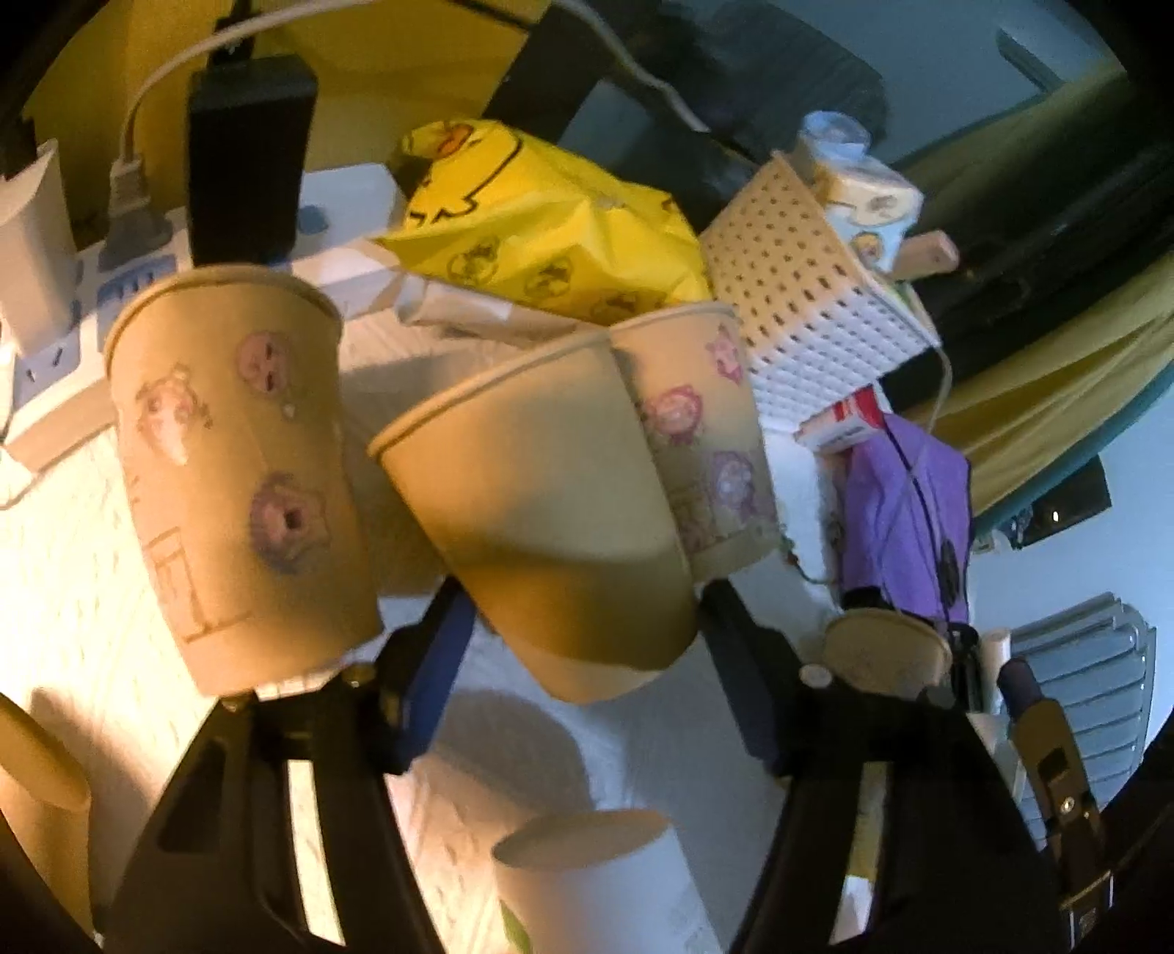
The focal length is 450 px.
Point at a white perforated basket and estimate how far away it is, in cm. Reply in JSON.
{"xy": [825, 329], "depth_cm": 17.3}
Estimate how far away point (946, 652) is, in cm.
15.1
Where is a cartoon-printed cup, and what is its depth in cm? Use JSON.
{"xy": [682, 365], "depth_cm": 12.8}
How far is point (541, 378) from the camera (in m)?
0.083
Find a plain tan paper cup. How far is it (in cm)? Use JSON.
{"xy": [527, 475], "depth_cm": 8.5}
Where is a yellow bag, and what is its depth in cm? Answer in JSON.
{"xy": [511, 216], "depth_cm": 13.0}
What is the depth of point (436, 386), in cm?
15.8
